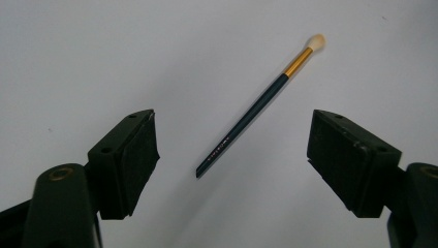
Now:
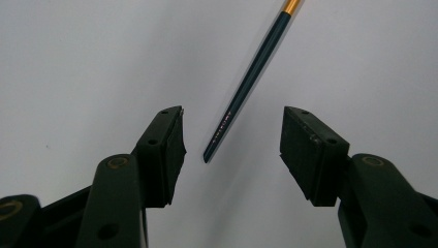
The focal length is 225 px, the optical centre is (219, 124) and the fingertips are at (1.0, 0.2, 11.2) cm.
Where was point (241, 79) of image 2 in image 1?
[240, 116]
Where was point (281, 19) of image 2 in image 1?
[281, 78]
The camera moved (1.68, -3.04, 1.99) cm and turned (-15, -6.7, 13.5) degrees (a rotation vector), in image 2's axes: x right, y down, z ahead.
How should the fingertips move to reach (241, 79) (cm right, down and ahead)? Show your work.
In image 1: (240, 116)
Lens distortion: small
Without the rotation = (240, 116) rotated by (15, 6.7, -13.5) degrees = (259, 46)
Disparity in y = 46 − 79 = -33 px
Pixels from centre = 46 − 124 = -78 px
Depth = (focal length × move down − pixels from centre × move ahead) / disparity = (225 × (-3.04) − (-78) × 1.99) / (-33) = (-684 − (-155.22)) / (-33) = -528.78 / (-33) = 16.0 cm
Right of the camera = (x − centre x) × depth / focal length = (241 − 219) × 16.0 / 225 = 1.6 cm
Down from the camera = (y − centre y) × depth / focal length = (79 − 124) × 16.0 / 225 = -3.2 cm
From the fingertips = (right, down, depth) − fingertips = (1.6, -3.2, 16.0) − (1.0, 0.2, 11.2) = (0.6, -3.4, 4.8) cm
Between the fingers? no
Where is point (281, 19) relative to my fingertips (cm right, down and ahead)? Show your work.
In image 1: (281, 78)
Lens distortion: small
Without the rotation = (281, 78) rotated by (15, 6.7, -13.5) degrees = (297, -11)
Disparity in y = -11 − 19 = -30 px
Pixels from centre = -11 − 124 = -135 px
Depth = (focal length × move down − pixels from centre × move ahead) / disparity = (225 × (-3.04) − (-135) × 1.99) / (-30) = (-684 − (-268.65)) / (-30) = -415.35 / (-30) = 13.8 cm
Right of the camera = (x − centre x) × depth / focal length = (281 − 219) × 13.8 / 225 = 3.8 cm
Down from the camera = (y − centre y) × depth / focal length = (19 − 124) × 13.8 / 225 = -6.4 cm
From the fingertips = (right, down, depth) − fingertips = (3.8, -6.4, 13.8) − (1.0, 0.2, 11.2) = (2.8, -6.6, 2.6) cm
Between the fingers? no
